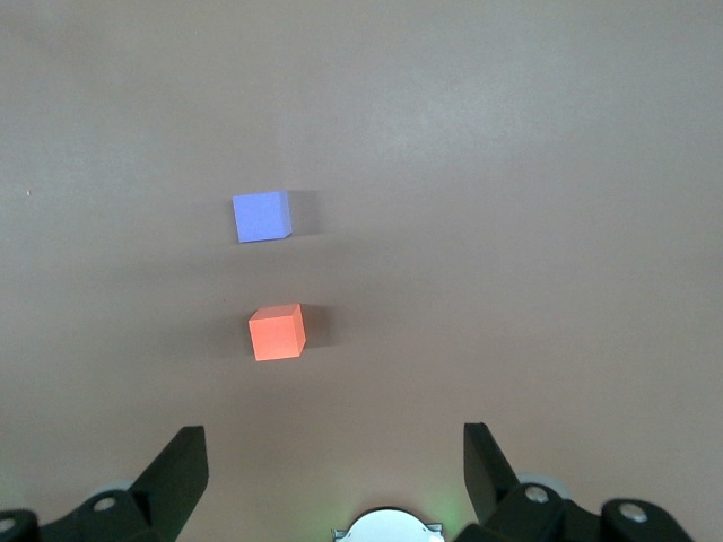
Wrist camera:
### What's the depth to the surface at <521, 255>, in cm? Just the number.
62.1

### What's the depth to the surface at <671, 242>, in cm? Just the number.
61.0

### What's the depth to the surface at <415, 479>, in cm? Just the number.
70.8

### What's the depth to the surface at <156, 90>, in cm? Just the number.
58.4

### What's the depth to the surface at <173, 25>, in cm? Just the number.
56.5

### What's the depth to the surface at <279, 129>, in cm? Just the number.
59.1

